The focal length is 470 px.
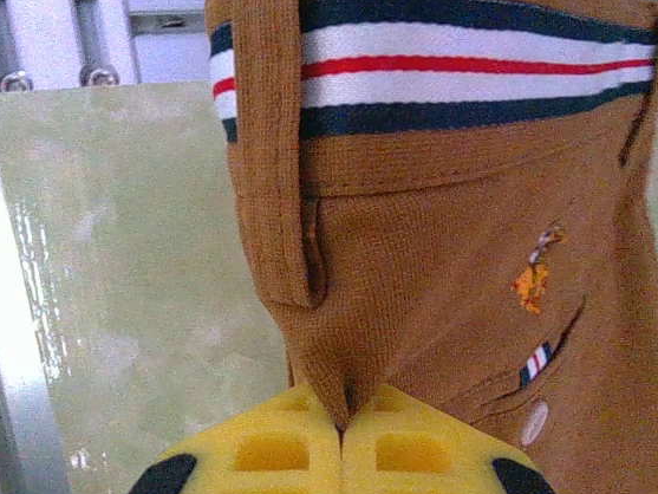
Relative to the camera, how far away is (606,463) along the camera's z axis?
22.5 centimetres

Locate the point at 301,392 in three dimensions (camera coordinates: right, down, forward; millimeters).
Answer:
(-5, 26, 84)

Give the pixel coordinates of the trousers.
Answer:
(455,246)

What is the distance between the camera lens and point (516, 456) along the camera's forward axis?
63 mm

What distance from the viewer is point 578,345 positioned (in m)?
0.199

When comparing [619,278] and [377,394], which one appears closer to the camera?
[377,394]

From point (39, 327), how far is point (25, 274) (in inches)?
0.78

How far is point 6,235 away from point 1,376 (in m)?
0.054

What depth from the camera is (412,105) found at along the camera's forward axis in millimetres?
83

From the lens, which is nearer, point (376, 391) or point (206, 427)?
point (376, 391)

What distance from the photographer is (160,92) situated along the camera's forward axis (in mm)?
168

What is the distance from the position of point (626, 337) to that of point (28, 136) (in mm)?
263

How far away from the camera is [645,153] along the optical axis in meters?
0.190

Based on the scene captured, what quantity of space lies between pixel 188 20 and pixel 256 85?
0.130 metres

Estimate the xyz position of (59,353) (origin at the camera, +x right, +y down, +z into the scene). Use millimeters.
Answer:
(-98, 39, 171)

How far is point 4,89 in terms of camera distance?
164mm

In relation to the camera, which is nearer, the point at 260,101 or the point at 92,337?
the point at 260,101

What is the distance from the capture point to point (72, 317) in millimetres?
170
